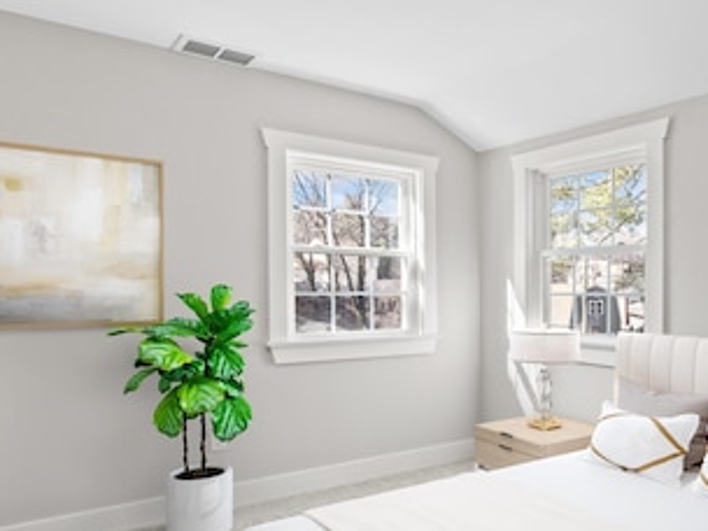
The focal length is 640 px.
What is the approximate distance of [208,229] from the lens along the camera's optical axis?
158 inches

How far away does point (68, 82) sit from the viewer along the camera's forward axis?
3.74m

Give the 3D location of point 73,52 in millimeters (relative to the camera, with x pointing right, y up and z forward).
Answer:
(-1360, 1041, 3760)

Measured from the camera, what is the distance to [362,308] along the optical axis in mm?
4545

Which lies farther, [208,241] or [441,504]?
[208,241]

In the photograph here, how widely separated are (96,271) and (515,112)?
264 centimetres

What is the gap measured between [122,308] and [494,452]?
2219mm

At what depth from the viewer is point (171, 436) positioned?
351 cm

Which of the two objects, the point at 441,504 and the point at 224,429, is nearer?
the point at 441,504

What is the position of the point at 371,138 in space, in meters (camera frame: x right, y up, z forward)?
(0.16, 0.83, 4.54)

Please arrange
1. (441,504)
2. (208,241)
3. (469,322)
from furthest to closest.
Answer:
(469,322), (208,241), (441,504)

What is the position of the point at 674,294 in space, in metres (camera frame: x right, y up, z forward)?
(1.79, -0.15, 3.36)

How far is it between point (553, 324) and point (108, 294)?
276cm

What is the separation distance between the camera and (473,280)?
487 centimetres

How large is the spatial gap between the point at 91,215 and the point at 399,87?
199 centimetres

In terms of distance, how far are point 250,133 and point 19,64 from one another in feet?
3.71

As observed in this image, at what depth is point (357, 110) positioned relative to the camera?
451 centimetres

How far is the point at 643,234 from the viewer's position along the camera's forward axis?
3734mm

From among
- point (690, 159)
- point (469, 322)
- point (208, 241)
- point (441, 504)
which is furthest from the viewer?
point (469, 322)

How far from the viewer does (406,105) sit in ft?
15.4

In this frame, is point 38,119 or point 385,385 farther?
point 385,385

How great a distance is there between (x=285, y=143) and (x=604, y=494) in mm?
2865

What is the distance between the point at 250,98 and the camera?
4183 millimetres
